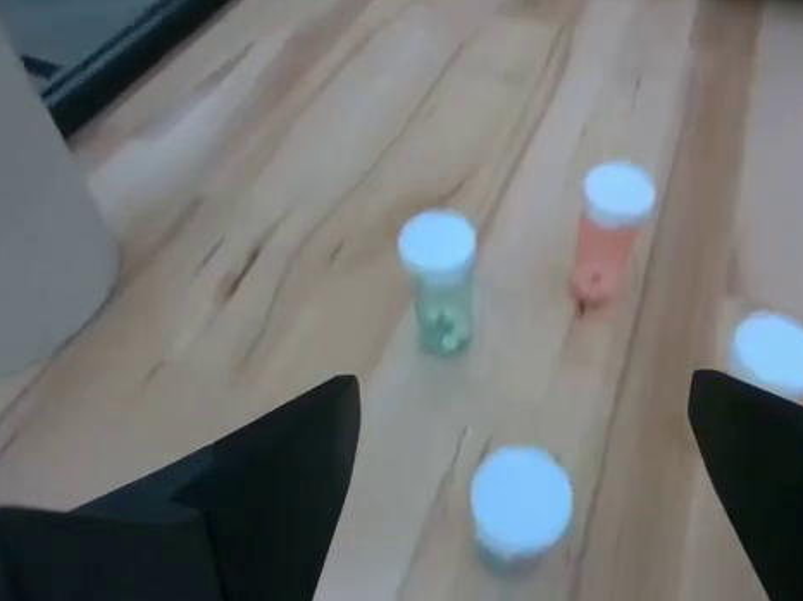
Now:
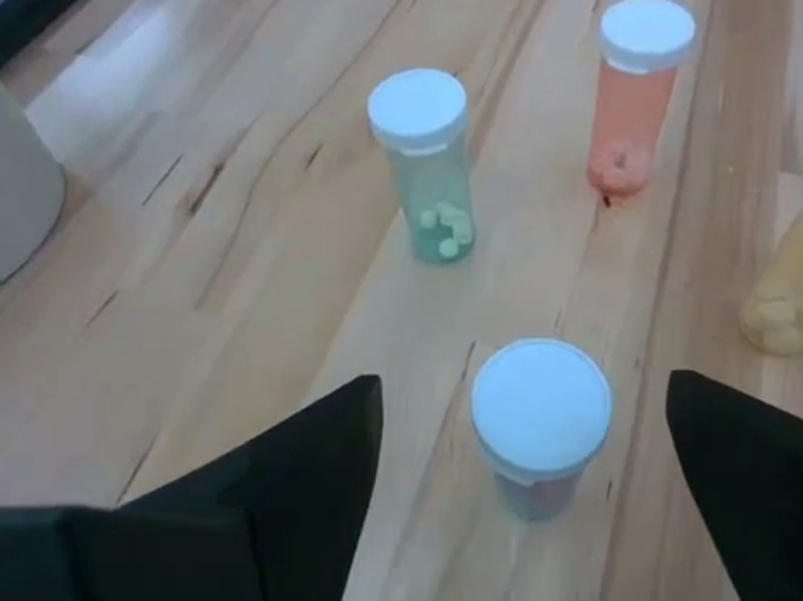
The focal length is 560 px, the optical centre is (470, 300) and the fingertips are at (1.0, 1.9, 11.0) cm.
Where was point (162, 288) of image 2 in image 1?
[205, 358]
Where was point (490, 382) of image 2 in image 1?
[484, 473]
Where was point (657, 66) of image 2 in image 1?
[624, 224]
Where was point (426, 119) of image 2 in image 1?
[445, 258]
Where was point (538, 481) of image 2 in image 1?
[514, 555]
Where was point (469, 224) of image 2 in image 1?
[467, 324]
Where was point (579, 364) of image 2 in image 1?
[547, 465]
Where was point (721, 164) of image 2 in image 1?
[677, 280]
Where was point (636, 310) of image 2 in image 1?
[600, 406]
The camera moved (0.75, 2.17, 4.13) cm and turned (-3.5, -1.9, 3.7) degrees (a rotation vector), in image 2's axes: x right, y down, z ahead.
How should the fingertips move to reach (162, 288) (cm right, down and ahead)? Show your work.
In image 1: (205, 358)
Lens distortion: small
Without the rotation = (205, 358) rotated by (3.5, 1.9, -3.7) degrees = (232, 339)
Shift in x = 232 - 162 = 70 px
Pixels from centre = 232 - 470 = -238 px
Depth = (focal length × move right - pixels from centre × move ahead) / shift = (560 × 0.75 - (-238) × 4.13) / 70 = (420 - (-982.94)) / 70 = 1402.94 / 70 = 20.0 cm
Right of the camera = (x - centre x) × depth / focal length = (162 - 470) × 20.0 / 560 = -11.0 cm
Down from the camera = (y - centre y) × depth / focal length = (288 - 300) × 20.0 / 560 = -0.4 cm
From the fingertips = (right, down, depth) - fingertips = (-11.0, -0.4, 20.0) - (1.0, 1.9, 11.0) = (-12.0, -2.3, 9.0) cm
Between the fingers? no
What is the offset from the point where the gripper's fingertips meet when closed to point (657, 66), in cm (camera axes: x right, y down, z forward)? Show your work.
In image 1: (624, 224)
Lens distortion: small
Without the rotation = (624, 224) rotated by (3.5, 1.9, -3.7) degrees = (639, 177)
Shift in y = 177 - 66 = 111 px
Pixels from centre = 177 - 300 = -123 px
Depth = (focal length × move down - pixels from centre × move ahead) / shift = (560 × 2.17 - (-123) × 4.13) / 111 = (1215.2 - (-507.99)) / 111 = 1723.19 / 111 = 15.5 cm
Right of the camera = (x - centre x) × depth / focal length = (657 - 470) × 15.5 / 560 = 5.2 cm
Down from the camera = (y - centre y) × depth / focal length = (66 - 300) × 15.5 / 560 = -6.5 cm
From the fingertips = (right, down, depth) - fingertips = (5.2, -6.5, 15.5) - (1.0, 1.9, 11.0) = (4.2, -8.4, 4.5) cm
Between the fingers? no
